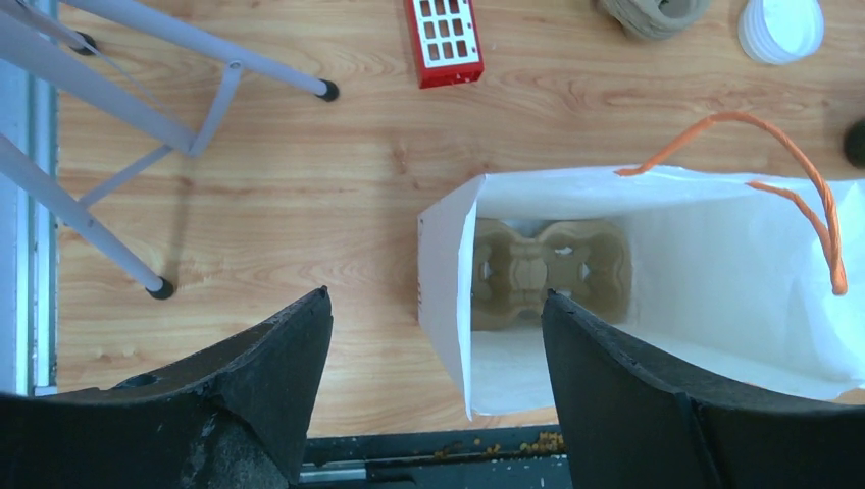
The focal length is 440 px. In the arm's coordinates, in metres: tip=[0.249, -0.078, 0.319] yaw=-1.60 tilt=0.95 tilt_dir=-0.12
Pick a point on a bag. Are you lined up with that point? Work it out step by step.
Bag: at (746, 300)
Where the gripper would land if it went straight down: (396, 280)
Gap right in the image ≈ 0.224 m
Gap up in the image ≈ -0.005 m
Image right, in the arm's axes = (cos(yaw), sin(yaw)) = (cos(-1.60), sin(-1.60)) = (-0.029, -1.000)
Image up, in the arm's axes = (-sin(yaw), cos(yaw)) = (1.000, -0.029)
Move = gap right × image right + gap up × image up = 0.224 × (-0.029, -1.000) + (-0.005) × (1.000, -0.029) = (-0.011, -0.224) m
New position = tip + move = (0.249, -0.078) + (-0.011, -0.224) = (0.238, -0.302) m
Distance to move = √((-0.011)² + (-0.224)²) = 0.224 m
Lined up (within 0.02 m)? 0.224 ≥ 0.02, so no
